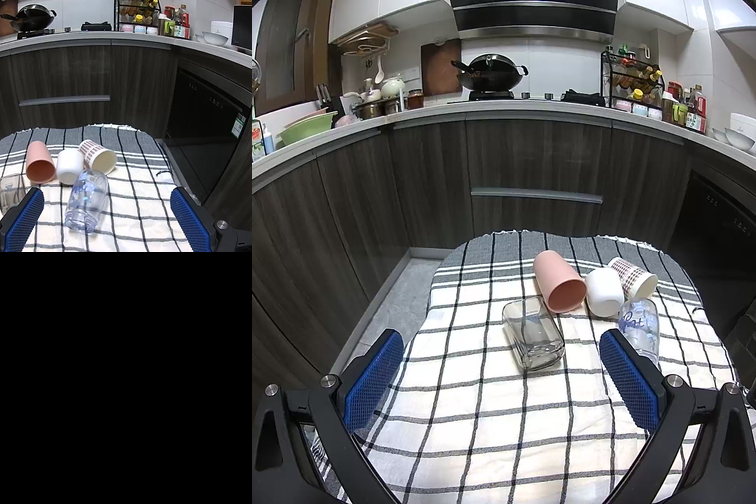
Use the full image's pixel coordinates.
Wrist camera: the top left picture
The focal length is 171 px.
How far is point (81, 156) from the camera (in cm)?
40.8
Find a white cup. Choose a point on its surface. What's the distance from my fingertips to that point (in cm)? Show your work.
Where the fingertips would meet: at (108, 189), depth ≈ 12.9 cm
White cup: at (70, 166), depth ≈ 37.1 cm
Forward = object depth - fingertip depth = 37.1 - 12.9 = 24.2 cm
Right of the fingertips ≈ -8.3 cm
Down from the fingertips ≈ 1.9 cm
Straight-line distance = sqrt(forward^2 + right^2 + down^2) = sqrt(24.2^2 + (-8.3)^2 + 1.9^2) = 25.7 cm
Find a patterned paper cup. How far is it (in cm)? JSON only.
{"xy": [98, 156], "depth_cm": 38.8}
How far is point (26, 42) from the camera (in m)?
0.75
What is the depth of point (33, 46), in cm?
78.8
